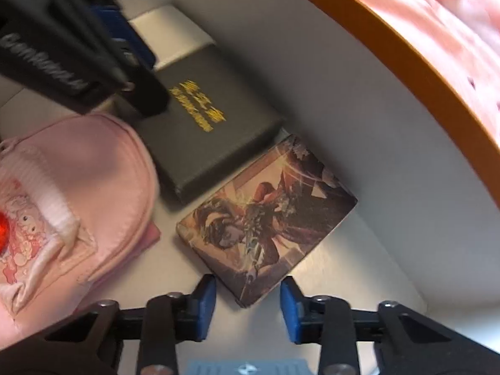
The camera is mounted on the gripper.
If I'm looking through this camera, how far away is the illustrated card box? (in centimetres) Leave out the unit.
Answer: 14.5
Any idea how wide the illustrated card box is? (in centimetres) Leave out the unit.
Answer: 5.1
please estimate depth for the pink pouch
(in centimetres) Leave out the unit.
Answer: 11.8
